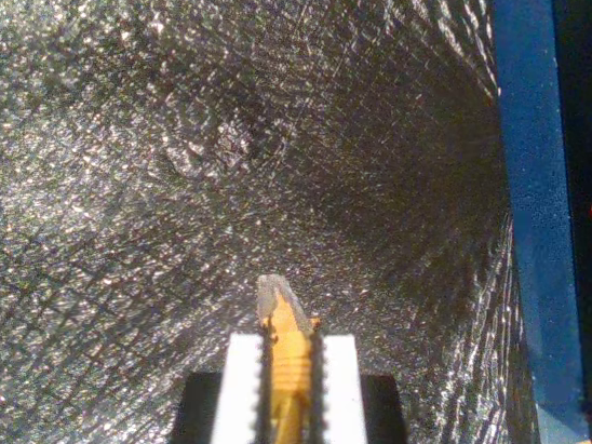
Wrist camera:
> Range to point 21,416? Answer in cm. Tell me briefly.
Depth: 24.8 centimeters.
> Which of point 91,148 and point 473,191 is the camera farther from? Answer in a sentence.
Point 473,191 is deeper.
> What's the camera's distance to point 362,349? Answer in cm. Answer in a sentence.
It's roughly 30.1 centimeters from the lens.
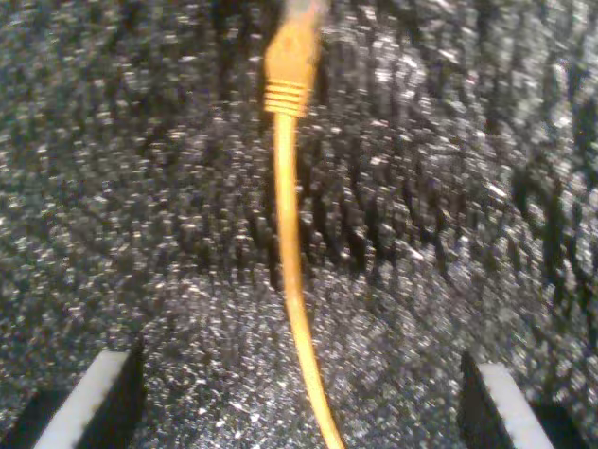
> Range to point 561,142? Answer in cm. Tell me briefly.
Depth: 19.5 centimeters.
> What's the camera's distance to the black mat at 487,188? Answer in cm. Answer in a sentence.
It's roughly 20.0 centimeters from the lens.
